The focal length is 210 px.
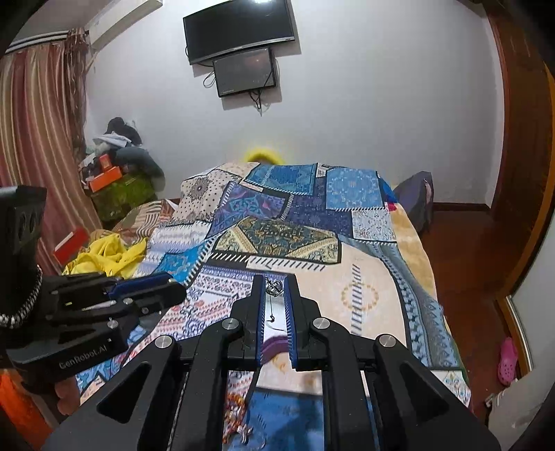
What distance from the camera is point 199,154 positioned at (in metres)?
1.514

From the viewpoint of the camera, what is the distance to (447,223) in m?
1.250

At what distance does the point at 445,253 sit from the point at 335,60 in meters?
1.415

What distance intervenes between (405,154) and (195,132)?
5.014 ft

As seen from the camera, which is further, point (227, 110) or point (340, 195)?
point (227, 110)

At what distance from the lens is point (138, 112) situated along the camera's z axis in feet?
4.430

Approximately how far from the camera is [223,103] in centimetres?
126.8

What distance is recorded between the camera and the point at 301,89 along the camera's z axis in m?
1.141

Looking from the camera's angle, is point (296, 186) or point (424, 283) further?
point (296, 186)

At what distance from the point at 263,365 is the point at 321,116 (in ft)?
4.542

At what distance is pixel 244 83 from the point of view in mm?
1110

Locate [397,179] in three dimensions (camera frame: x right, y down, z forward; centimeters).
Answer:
(93.4, -36.9, 134.3)

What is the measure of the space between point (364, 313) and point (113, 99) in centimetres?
226.9

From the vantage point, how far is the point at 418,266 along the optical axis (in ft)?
1.375

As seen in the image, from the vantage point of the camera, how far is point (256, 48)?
0.973m

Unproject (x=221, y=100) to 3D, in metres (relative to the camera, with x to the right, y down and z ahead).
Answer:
(-0.332, -0.888, 1.258)

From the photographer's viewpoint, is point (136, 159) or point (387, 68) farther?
point (136, 159)

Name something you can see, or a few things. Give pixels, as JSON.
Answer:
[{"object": "pink shoe", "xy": [508, 361]}, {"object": "small silver crown-shaped pendant", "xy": [275, 289]}]
